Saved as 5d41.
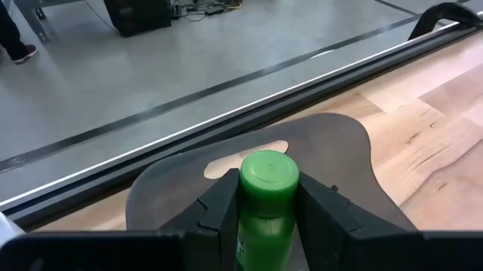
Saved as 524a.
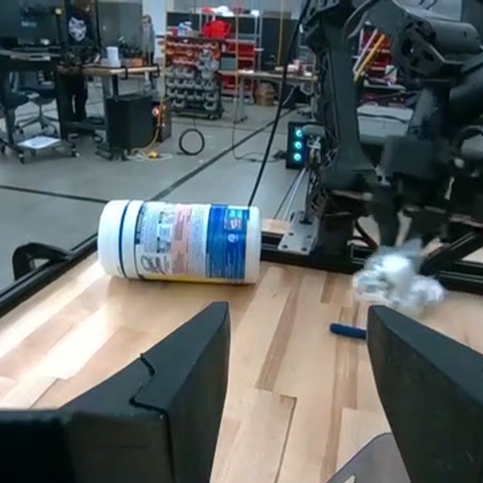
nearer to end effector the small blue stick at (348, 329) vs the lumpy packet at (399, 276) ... the lumpy packet
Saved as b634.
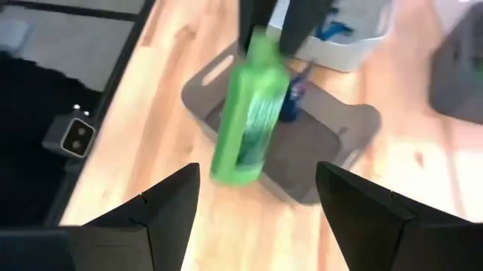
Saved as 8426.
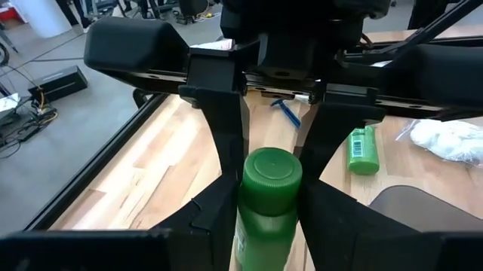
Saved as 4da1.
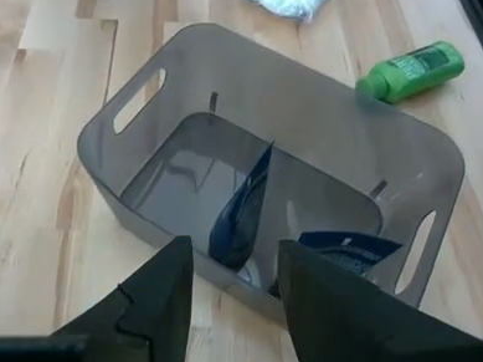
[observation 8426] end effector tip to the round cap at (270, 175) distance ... 18 mm
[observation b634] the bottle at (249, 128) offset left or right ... left 5 mm
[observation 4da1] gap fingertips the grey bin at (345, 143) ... 205 mm
